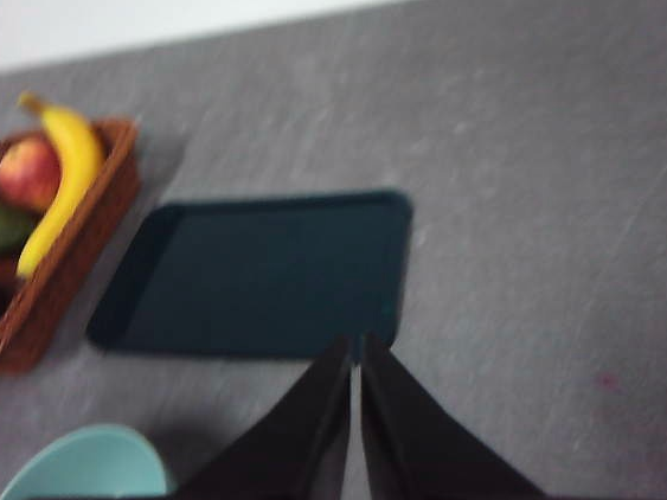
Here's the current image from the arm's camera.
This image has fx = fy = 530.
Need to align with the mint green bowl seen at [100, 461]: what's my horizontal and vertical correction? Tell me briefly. Translate 16.5 centimetres left and 19.8 centimetres down.
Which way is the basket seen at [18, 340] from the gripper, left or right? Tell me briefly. From what I can see, left.
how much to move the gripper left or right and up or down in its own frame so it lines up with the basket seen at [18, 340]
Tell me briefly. Move 26.4 centimetres left and 16.7 centimetres down.
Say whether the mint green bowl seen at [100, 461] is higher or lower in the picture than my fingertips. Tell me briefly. In the picture, the mint green bowl seen at [100, 461] appears lower than the fingertips.
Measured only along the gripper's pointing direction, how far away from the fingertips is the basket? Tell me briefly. Something like 25.7 centimetres.
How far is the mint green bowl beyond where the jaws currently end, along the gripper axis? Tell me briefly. Approximately 16.5 centimetres.
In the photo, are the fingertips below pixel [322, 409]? No.
